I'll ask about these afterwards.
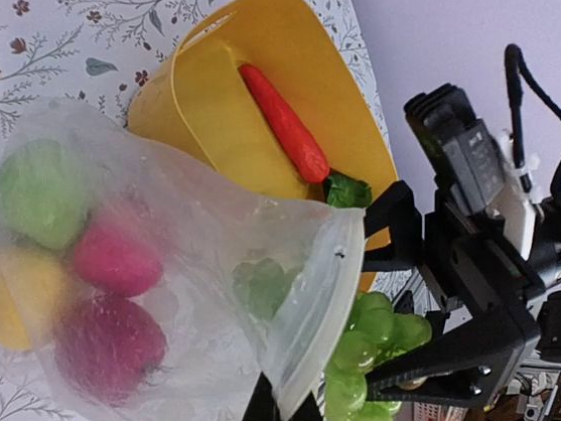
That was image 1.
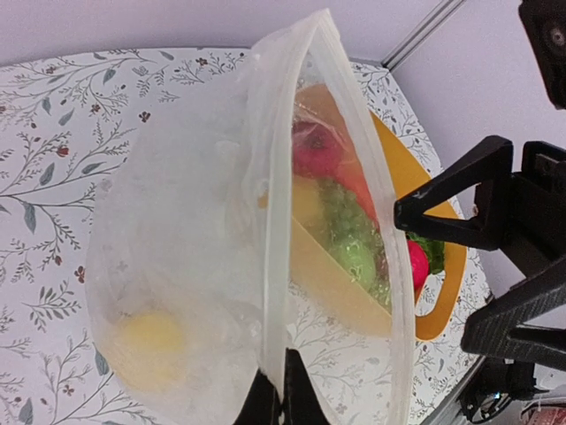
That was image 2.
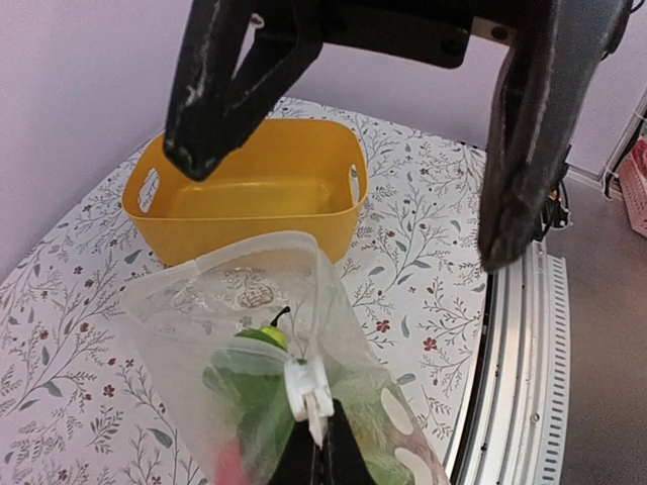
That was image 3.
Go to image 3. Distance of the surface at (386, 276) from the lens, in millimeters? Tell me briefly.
459 millimeters from the camera.
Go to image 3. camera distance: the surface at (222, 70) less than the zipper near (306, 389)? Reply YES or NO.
YES
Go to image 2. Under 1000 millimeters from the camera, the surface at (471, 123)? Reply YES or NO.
YES
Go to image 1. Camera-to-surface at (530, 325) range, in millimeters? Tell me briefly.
Maybe 106 millimeters.
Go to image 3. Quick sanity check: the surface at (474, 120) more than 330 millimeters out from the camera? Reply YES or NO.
YES
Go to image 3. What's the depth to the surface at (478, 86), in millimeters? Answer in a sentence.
That's 654 millimeters.
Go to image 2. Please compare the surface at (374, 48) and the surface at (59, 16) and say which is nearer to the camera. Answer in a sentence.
The surface at (59, 16) is nearer.
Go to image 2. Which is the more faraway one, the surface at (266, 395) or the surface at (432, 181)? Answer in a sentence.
The surface at (432, 181) is further.
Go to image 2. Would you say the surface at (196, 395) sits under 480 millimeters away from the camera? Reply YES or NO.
YES
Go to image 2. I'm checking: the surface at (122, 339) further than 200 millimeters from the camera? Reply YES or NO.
YES
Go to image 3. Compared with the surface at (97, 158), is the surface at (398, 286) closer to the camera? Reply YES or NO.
YES
